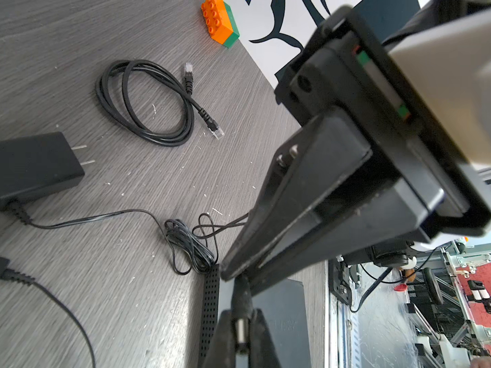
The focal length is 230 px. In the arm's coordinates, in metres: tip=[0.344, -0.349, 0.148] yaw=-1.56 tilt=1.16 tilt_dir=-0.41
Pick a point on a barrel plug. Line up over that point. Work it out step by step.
Barrel plug: at (241, 327)
Spot straight below the gripper: (121, 332)
Gap right in the picture ~ -0.011 m, after correcting for the viewing angle (in raw pixels, the point is right of the landing spot)
Gap up in the picture ~ -0.001 m
Picture right, in the arm's axes = (cos(yaw), sin(yaw)) = (cos(-1.56), sin(-1.56)) = (0.011, -1.000)
Picture up, in the arm's axes = (-sin(yaw), cos(yaw)) = (1.000, 0.011)
Move = gap right * picture right + gap up * picture up = -0.011 * (0.011, -1.000) + (-0.001) * (1.000, 0.011) = (-0.001, 0.011) m
New position = tip + move = (0.344, -0.349) + (-0.001, 0.011) = (0.343, -0.338) m
Length of the move = sqrt((-0.001)**2 + 0.011**2) = 0.011 m
Lined up before moving (within 0.02 m)? 0.011 < 0.02, so yes
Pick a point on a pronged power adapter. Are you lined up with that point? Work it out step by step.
Pronged power adapter: at (25, 169)
Spot straight below the gripper: (121, 332)
Gap right in the picture ~ -0.091 m
Gap up in the picture ~ 0.085 m
Picture right, in the arm's axes = (cos(yaw), sin(yaw)) = (cos(-1.56), sin(-1.56)) = (0.011, -1.000)
Picture up, in the arm's axes = (-sin(yaw), cos(yaw)) = (1.000, 0.011)
Move = gap right * picture right + gap up * picture up = -0.091 * (0.011, -1.000) + 0.085 * (1.000, 0.011) = (0.084, 0.092) m
New position = tip + move = (0.344, -0.349) + (0.084, 0.092) = (0.428, -0.257) m
Length of the move = sqrt(0.084**2 + 0.092**2) = 0.125 m
Lined up (within 0.02 m)? 0.125 >= 0.02, so no
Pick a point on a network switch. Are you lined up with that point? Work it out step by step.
Network switch: at (283, 317)
Spot straight below the gripper: (121, 332)
Gap right in the picture ~ 0.180 m
Gap up in the picture ~ 0.015 m
Picture right, in the arm's axes = (cos(yaw), sin(yaw)) = (cos(-1.56), sin(-1.56)) = (0.011, -1.000)
Picture up, in the arm's axes = (-sin(yaw), cos(yaw)) = (1.000, 0.011)
Move = gap right * picture right + gap up * picture up = 0.180 * (0.011, -1.000) + 0.015 * (1.000, 0.011) = (0.017, -0.180) m
New position = tip + move = (0.344, -0.349) + (0.017, -0.180) = (0.361, -0.529) m
Length of the move = sqrt(0.017**2 + (-0.180)**2) = 0.181 m
Lined up (within 0.02 m)? 0.181 >= 0.02, so no
